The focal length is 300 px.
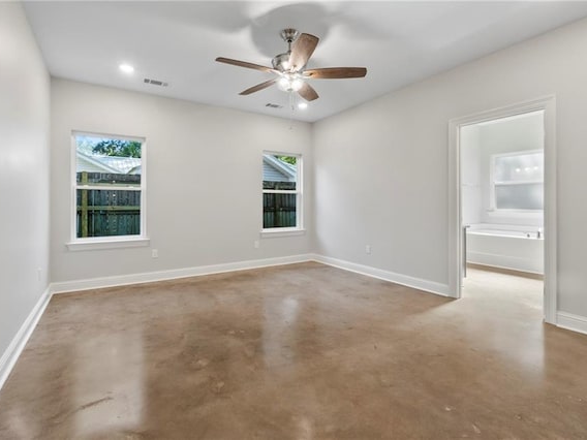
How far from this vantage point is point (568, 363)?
223cm

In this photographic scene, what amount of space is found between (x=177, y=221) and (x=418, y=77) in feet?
13.4

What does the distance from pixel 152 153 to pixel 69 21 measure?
6.59 ft

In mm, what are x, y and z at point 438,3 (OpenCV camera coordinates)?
(1220, -1819, 2543)

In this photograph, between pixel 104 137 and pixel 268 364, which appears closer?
pixel 268 364

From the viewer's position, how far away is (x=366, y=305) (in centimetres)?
353

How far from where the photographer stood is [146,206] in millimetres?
4543

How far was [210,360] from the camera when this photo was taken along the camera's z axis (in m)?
2.26

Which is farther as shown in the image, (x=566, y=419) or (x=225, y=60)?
(x=225, y=60)

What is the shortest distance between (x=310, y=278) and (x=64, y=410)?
3.48 metres

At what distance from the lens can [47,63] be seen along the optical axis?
11.5 ft

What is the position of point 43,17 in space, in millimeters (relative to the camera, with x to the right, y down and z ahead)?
(-2235, -1817, 2670)

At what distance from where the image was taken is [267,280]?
4.64 meters

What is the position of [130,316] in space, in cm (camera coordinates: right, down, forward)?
(-171, 102, 314)

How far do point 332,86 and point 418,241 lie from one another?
2494 millimetres

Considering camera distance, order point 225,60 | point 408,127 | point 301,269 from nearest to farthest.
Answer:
point 225,60 < point 408,127 < point 301,269

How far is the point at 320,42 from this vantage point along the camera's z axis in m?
3.13

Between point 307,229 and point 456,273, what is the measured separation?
3.06 meters

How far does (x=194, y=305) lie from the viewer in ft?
11.5

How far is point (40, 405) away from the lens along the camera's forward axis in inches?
68.4

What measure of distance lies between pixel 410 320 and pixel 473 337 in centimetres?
55

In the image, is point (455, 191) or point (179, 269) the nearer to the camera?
point (455, 191)

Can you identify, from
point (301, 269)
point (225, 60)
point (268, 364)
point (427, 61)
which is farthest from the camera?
point (301, 269)
